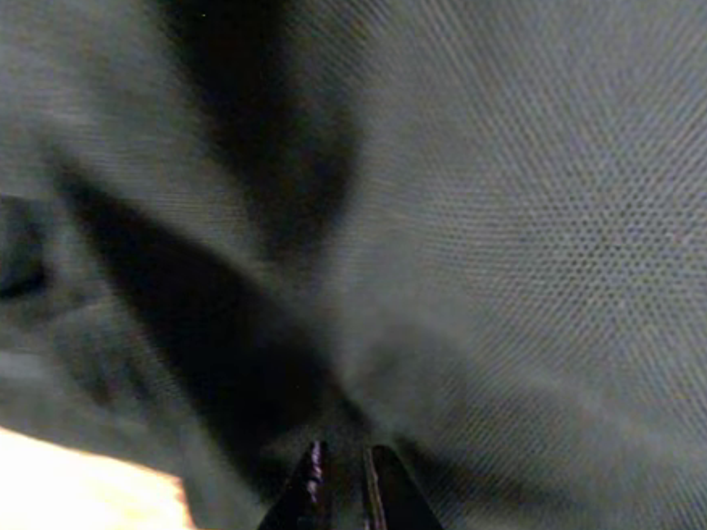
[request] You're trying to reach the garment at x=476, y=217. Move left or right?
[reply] Right.
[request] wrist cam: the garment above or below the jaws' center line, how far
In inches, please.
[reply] Up 1.8 inches.
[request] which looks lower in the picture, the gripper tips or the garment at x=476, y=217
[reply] The gripper tips.
